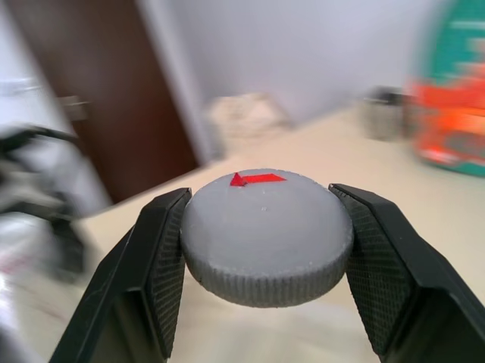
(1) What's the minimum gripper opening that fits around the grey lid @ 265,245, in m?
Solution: 0.044 metres
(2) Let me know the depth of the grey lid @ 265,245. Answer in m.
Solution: 0.074 metres
